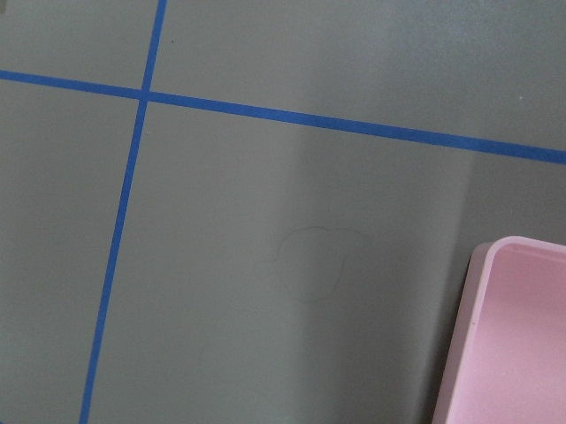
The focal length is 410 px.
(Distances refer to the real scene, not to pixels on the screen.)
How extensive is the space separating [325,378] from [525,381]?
0.518ft

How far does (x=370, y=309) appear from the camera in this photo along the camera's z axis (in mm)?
352

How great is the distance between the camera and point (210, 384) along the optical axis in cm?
39.5

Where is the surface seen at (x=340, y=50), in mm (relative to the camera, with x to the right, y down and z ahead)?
(50, -141, 361)

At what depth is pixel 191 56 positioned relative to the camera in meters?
0.403

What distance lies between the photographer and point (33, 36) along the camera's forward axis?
0.461m

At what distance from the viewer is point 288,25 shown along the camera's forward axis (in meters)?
0.375

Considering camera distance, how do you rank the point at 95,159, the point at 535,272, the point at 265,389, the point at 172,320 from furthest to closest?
the point at 95,159, the point at 172,320, the point at 265,389, the point at 535,272

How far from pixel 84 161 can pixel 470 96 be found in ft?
1.253

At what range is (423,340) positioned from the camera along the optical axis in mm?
339

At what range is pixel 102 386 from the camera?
1.412 feet

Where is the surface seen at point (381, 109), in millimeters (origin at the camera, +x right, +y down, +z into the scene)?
(84, -87, 351)

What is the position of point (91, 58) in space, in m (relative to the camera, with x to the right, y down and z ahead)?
(-0.206, -0.163, 0.437)

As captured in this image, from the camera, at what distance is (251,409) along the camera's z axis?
0.383 meters

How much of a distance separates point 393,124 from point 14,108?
1.385 feet

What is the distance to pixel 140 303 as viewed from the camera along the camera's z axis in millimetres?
418

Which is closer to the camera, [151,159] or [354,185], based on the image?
[354,185]

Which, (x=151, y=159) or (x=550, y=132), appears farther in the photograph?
(x=151, y=159)

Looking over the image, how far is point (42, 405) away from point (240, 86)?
1.351 feet

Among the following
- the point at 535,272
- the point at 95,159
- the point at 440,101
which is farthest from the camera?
the point at 95,159

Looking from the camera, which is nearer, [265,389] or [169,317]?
[265,389]

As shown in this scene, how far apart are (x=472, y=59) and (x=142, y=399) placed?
1.448ft
